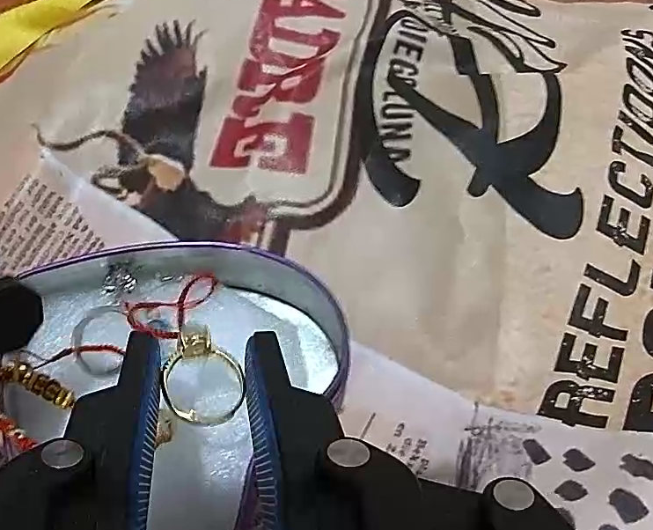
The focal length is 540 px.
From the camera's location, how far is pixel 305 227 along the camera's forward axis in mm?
195

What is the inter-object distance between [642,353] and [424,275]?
8.4 centimetres

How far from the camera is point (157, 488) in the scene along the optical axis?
0.408ft

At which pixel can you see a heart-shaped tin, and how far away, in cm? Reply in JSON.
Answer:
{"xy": [320, 314], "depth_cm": 15.1}

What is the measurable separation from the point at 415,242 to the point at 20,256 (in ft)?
0.47

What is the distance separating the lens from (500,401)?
16.6 centimetres

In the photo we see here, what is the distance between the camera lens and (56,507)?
2.55 inches

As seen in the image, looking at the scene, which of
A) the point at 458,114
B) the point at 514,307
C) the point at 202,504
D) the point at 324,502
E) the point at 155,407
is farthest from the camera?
the point at 458,114

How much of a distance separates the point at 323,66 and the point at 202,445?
6.16 inches

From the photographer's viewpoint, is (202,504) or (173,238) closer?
(202,504)

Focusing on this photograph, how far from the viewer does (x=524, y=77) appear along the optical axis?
0.20m

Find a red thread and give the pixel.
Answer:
(175, 314)

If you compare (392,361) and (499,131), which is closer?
(392,361)

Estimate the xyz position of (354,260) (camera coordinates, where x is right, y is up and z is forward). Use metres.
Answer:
(0.010, 0.002, 0.189)

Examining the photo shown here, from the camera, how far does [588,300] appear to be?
0.18m

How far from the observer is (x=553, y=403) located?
0.16 m

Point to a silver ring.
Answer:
(92, 330)

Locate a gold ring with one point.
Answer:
(205, 384)

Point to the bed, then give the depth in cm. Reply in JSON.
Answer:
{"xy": [605, 181], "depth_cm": 19.3}

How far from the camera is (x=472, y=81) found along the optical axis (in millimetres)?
210

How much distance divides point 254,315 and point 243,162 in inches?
2.81

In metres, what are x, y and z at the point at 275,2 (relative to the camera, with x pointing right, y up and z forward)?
(-0.019, 0.118, 0.226)
